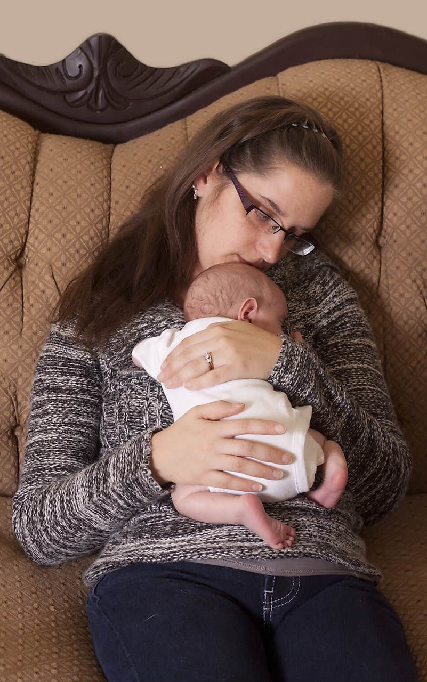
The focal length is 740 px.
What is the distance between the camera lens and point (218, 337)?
1.30 meters

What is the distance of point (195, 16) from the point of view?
213cm

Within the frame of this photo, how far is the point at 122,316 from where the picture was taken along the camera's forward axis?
1557mm

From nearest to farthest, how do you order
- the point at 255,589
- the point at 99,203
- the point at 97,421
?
1. the point at 255,589
2. the point at 97,421
3. the point at 99,203

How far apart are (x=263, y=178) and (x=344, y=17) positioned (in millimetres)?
923

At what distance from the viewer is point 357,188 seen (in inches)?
74.8

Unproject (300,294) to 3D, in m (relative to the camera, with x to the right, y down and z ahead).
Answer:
(0.20, -0.11, 1.71)

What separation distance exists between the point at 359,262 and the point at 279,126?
1.52 feet

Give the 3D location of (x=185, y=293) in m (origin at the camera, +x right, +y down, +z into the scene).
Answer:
(-0.06, -0.10, 1.65)

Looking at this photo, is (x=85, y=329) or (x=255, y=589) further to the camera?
(x=85, y=329)

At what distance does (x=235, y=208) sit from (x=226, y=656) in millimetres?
871

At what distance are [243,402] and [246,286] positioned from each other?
9.1 inches

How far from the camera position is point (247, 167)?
5.16 feet

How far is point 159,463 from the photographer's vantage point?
4.24 feet

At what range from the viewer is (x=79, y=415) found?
1.50 m

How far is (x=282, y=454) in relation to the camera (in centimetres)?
125

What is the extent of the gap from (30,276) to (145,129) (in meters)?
0.57

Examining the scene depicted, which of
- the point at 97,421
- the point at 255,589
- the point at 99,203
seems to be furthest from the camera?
the point at 99,203

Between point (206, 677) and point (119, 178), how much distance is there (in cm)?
126

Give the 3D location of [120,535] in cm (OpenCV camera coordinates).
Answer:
(-18, 37, 140)

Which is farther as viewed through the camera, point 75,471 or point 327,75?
point 327,75

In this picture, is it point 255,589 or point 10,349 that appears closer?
point 255,589

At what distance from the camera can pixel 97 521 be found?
1.34 meters
